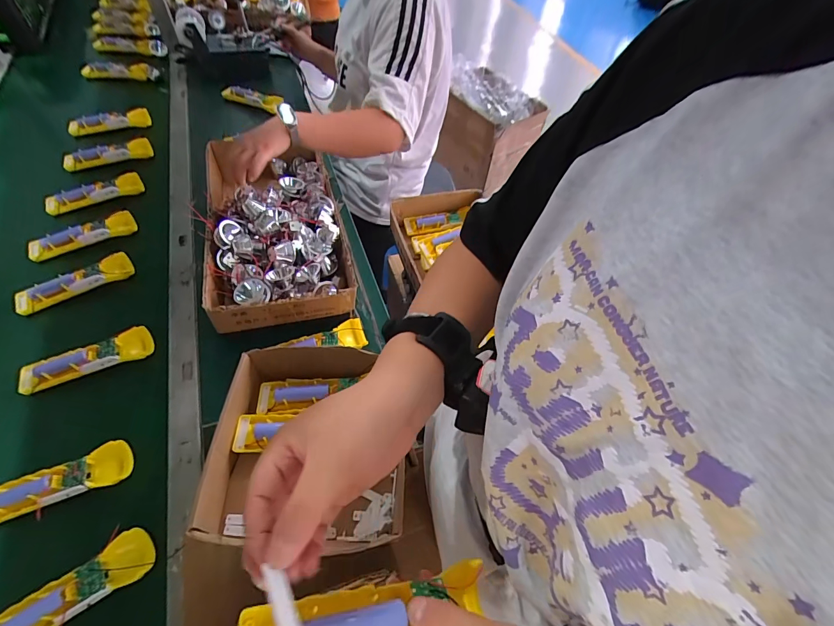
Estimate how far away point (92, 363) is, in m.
0.539
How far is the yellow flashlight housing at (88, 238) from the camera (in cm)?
68.5
